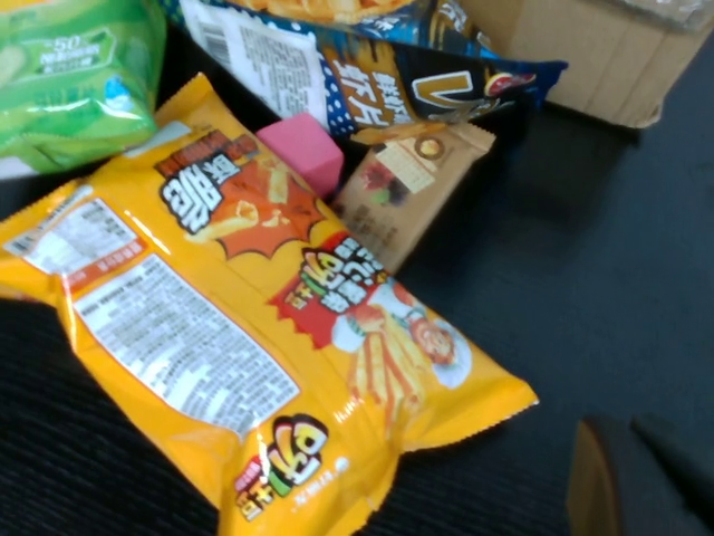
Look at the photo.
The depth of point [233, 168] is 34.3cm.
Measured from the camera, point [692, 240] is 40.8cm away.
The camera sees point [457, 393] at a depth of 31.0cm.
